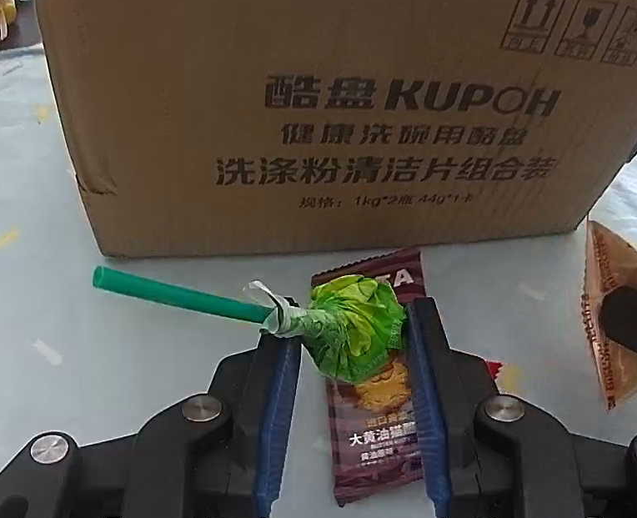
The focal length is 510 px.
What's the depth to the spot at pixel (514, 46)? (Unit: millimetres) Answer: 140 millimetres.
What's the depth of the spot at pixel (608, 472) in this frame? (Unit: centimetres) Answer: 6.6 centimetres.
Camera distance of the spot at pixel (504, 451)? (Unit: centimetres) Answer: 7.3 centimetres.
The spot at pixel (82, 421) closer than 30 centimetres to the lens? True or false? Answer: True.
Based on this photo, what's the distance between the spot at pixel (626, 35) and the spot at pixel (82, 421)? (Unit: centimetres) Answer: 23.4 centimetres.
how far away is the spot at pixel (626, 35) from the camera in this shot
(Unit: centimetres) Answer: 13.9 centimetres.
